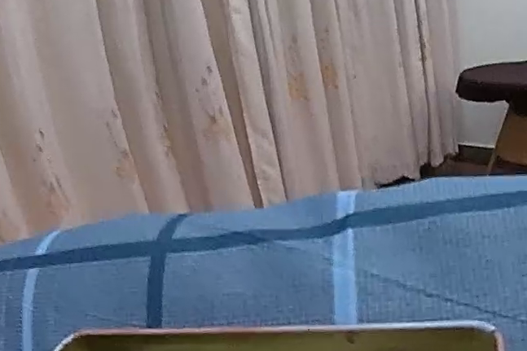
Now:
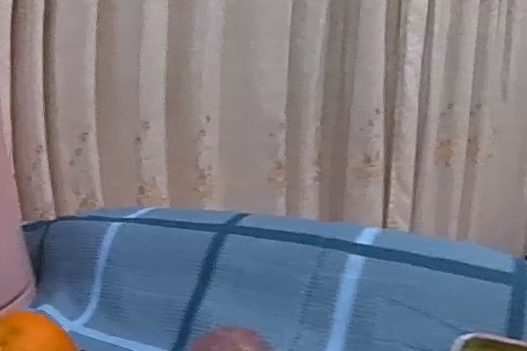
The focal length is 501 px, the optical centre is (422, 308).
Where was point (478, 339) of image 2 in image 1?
[80, 337]
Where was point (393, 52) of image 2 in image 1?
[215, 5]
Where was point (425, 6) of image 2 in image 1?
out of view
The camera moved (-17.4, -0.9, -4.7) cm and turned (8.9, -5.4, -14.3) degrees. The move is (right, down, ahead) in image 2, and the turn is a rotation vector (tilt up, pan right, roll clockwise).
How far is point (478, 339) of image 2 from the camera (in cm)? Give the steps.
Same point in image 1: (80, 337)
Lens distortion: too large to triangulate
Depth by eye ≈ 25.6 cm
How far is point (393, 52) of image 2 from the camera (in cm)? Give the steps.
Same point in image 1: (215, 5)
Lens distortion: too large to triangulate
Depth by eye ≈ 133.6 cm
